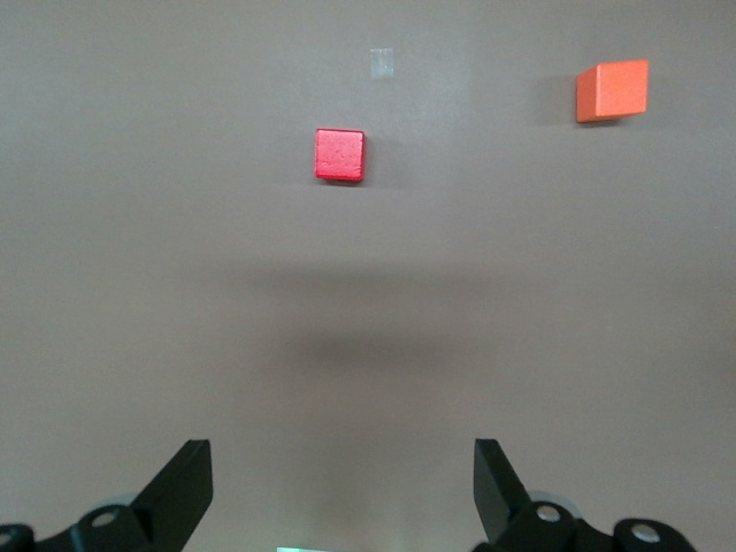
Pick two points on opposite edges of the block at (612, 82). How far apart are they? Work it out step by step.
Actual size ≈ 5.3 cm
Edge pixels: (611, 62), (614, 118)
Size in pixels = √((614 - 611)² + (118 - 62)²) = 56 px
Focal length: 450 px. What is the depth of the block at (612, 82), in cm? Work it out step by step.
Distance = focal length × actual size / size in pixels = 450 × 5.3 / 56 = 42.6 cm
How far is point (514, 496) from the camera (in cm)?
11.5
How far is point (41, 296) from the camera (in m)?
0.545
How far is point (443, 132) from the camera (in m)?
0.494
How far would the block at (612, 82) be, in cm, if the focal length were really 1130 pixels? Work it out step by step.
Distance = focal length × actual size / size in pixels = 1130 × 5.3 / 56 = 106.9 cm
